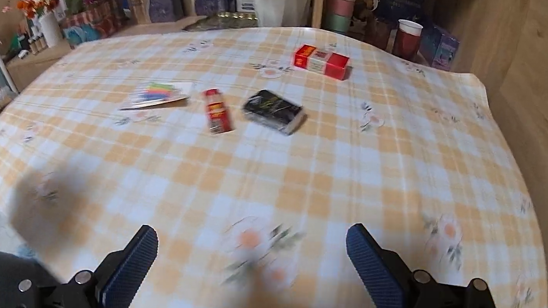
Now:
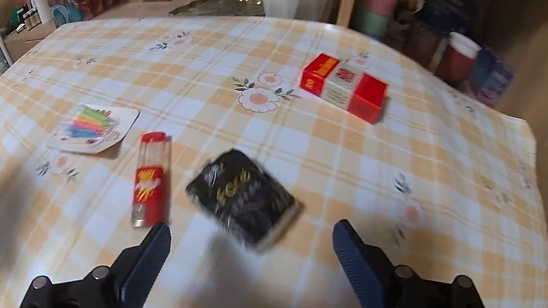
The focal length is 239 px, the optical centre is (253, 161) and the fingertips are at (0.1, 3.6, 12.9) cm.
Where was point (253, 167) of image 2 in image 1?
[277, 94]
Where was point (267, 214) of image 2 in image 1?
[291, 111]
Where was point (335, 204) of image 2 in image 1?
[325, 114]
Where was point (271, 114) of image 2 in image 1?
[279, 78]
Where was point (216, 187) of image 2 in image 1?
[259, 104]
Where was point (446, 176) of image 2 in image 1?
[396, 102]
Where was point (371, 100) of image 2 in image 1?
[338, 65]
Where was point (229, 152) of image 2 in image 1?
[260, 91]
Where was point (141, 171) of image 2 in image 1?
[210, 105]
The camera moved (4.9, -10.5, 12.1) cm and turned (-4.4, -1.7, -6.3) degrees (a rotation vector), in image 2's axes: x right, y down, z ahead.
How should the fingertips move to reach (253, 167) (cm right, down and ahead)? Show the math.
In image 1: (277, 94)
Lens distortion: small
Without the rotation = (277, 94) rotated by (4.4, 1.7, 6.3) degrees = (293, 77)
Parallax in y = 77 - 167 = -90 px
Pixels from centre = 77 - 161 = -84 px
Depth = (focal length * move down - pixels from centre * move ahead) / parallax = (239 * (-10.5) - (-84) * 12.1) / (-90) = (-2509.5 - (-1016.4)) / (-90) = -1493.1 / (-90) = 16.6 cm
Right of the camera = (x - centre x) * depth / focal length = (253 - 253) * 16.6 / 239 = 0.0 cm
Down from the camera = (y - centre y) * depth / focal length = (167 - 161) * 16.6 / 239 = 0.4 cm
Offset = (right, down, depth) - fingertips = (0.0, 0.4, 16.6) - (0.1, 3.6, 12.9) = (-0.1, -3.2, 3.7) cm
Between the fingers? no
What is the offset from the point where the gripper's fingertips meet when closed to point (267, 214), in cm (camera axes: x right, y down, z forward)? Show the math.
In image 1: (291, 111)
Lens distortion: small
Without the rotation = (291, 111) rotated by (4.4, 1.7, 6.3) degrees = (306, 96)
Parallax in y = 96 - 214 = -118 px
Pixels from centre = 96 - 161 = -65 px
Depth = (focal length * move down - pixels from centre * move ahead) / parallax = (239 * (-10.5) - (-65) * 12.1) / (-118) = (-2509.5 - (-786.5)) / (-118) = -1723 / (-118) = 14.6 cm
Right of the camera = (x - centre x) * depth / focal length = (267 - 253) * 14.6 / 239 = 0.9 cm
Down from the camera = (y - centre y) * depth / focal length = (214 - 161) * 14.6 / 239 = 3.2 cm
Offset = (right, down, depth) - fingertips = (0.9, 3.2, 14.6) - (0.1, 3.6, 12.9) = (0.8, -0.4, 1.7) cm
Between the fingers? no
